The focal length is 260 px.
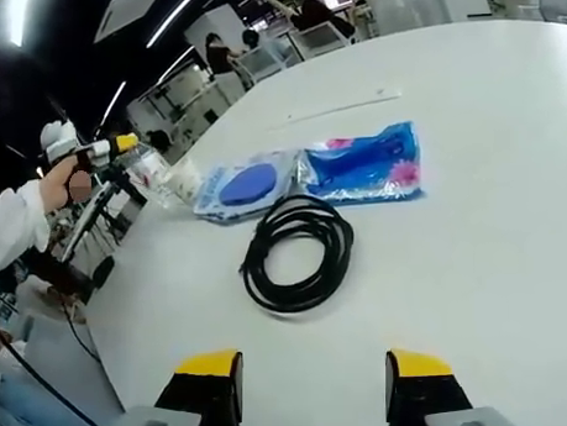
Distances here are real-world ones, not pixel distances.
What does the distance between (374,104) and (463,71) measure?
0.183 m

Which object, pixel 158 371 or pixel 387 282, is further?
pixel 158 371

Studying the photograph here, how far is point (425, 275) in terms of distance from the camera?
16.3 centimetres

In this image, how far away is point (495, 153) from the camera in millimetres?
190

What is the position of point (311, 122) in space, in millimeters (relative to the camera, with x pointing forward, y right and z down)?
(449, 49, -163)

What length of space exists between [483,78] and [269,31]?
3182mm

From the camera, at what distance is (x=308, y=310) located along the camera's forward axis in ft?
0.657

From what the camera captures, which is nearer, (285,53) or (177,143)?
(285,53)

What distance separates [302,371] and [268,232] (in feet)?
0.475

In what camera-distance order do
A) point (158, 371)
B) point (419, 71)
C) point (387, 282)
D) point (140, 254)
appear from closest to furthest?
point (387, 282), point (158, 371), point (419, 71), point (140, 254)

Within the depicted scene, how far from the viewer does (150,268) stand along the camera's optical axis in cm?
43.3

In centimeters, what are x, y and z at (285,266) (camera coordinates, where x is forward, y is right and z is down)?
(24.9, 0.2, 5.1)

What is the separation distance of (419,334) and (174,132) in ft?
16.789

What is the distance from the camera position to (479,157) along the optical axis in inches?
7.86

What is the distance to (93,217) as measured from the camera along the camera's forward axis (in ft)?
2.035

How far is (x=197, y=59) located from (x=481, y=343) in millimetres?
6047

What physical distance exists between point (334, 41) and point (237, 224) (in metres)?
2.598

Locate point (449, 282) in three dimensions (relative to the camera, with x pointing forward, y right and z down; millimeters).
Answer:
(149, 114, 46)

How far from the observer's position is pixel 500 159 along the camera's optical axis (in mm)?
183

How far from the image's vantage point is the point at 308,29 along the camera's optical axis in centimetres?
205.9

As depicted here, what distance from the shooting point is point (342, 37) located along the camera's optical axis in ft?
6.932

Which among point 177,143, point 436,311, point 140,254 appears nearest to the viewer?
point 436,311

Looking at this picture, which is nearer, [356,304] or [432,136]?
[356,304]
